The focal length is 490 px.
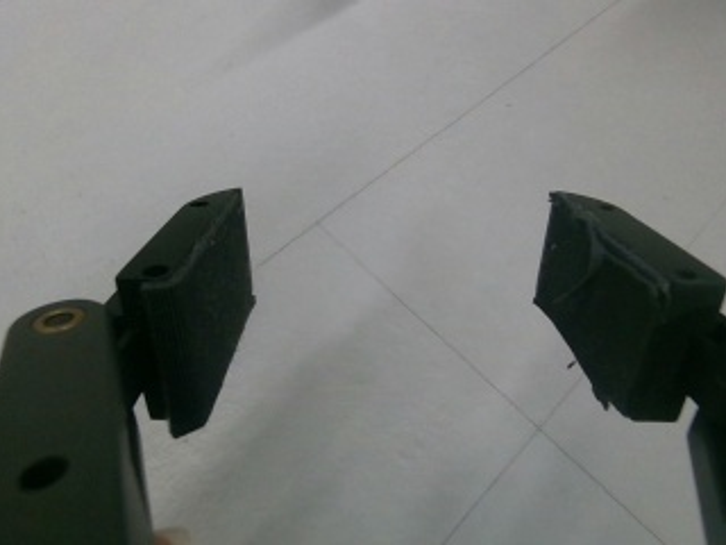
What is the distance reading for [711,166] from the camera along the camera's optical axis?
18.2cm

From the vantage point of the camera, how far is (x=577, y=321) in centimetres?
9.6

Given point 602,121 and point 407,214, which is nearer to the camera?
point 407,214

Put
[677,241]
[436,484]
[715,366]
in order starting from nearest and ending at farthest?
[715,366]
[436,484]
[677,241]

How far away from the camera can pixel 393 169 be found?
17.9cm

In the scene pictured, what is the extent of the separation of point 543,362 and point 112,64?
0.656 feet

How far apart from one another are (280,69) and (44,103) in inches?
3.62

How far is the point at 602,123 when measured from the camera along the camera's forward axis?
7.54 inches

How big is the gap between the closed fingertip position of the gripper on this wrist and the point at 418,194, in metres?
0.072

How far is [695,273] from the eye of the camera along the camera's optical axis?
0.246 feet

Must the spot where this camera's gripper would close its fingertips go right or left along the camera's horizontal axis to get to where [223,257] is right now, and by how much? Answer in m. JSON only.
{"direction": "left", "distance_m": 0.031}

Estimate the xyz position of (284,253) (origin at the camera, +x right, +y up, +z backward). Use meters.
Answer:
(-0.025, 0.006, -0.161)

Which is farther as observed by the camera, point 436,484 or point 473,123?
point 473,123

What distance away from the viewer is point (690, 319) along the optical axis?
0.244ft

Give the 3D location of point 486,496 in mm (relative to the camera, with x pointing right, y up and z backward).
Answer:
(32, -58, -127)

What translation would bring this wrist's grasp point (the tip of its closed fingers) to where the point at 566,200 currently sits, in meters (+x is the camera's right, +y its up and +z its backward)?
(0.036, 0.010, 0.008)

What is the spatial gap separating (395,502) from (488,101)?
0.500 feet

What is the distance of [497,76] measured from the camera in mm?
205

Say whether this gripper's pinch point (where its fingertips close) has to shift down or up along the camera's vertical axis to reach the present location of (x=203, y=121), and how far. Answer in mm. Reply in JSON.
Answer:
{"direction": "up", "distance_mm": 53}

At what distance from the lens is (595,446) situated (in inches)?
5.29

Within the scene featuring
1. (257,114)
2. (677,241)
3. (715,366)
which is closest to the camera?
(715,366)

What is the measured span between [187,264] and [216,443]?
71 millimetres

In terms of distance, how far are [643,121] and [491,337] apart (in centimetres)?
11.6

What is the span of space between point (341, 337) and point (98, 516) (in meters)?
0.100

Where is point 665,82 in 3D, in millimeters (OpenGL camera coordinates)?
(127, 79, -204)

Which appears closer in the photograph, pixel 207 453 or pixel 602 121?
pixel 207 453

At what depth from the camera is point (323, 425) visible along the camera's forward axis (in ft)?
0.441
